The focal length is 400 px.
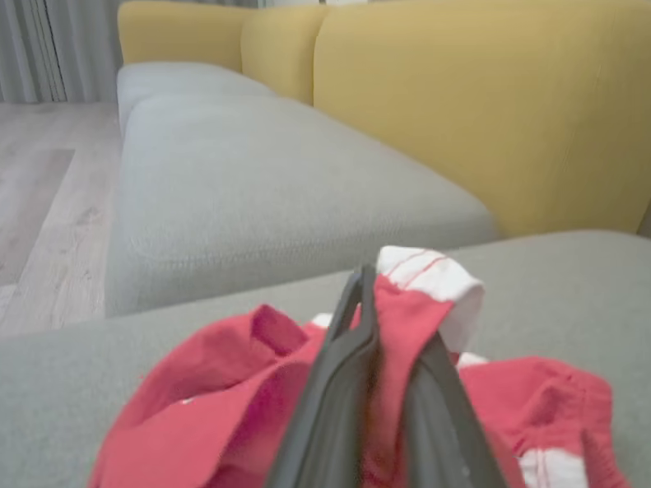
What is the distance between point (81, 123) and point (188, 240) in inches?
96.27

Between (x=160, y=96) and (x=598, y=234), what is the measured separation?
123.8 centimetres

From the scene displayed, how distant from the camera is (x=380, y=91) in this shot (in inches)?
40.76

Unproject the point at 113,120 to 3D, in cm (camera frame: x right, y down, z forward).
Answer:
(-125.4, -74.1, 256.1)

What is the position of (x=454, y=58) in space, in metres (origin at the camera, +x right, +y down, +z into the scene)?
(0.253, -0.367, 0.760)

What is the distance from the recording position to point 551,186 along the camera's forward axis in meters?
0.608

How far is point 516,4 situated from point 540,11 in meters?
0.069

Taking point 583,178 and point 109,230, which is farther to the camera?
point 109,230

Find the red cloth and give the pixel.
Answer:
(207, 399)

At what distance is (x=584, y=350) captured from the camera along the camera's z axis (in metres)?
0.262

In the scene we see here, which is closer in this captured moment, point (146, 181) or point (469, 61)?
point (146, 181)

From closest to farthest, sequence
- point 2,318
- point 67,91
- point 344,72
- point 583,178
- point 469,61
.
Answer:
point 583,178 → point 469,61 → point 2,318 → point 344,72 → point 67,91

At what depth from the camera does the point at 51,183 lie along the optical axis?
62.67 inches

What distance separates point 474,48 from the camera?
2.326 feet

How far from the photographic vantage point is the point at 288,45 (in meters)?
1.633

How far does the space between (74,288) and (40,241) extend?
30.2 centimetres

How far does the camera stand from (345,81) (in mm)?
1236

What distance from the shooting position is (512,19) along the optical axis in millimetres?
644
